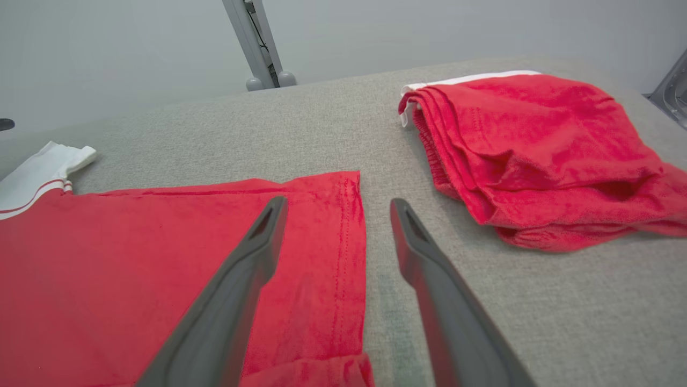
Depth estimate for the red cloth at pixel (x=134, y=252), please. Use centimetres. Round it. About 18 centimetres from the camera.
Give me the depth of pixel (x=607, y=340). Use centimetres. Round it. About 13 centimetres from the camera.
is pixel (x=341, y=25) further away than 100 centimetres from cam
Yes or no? no
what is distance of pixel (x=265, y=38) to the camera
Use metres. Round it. Estimated at 0.55 metres.
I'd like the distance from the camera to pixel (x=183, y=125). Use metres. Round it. Somewhere near 0.31 metres.
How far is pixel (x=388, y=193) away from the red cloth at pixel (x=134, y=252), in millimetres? I'd say 187 millimetres.
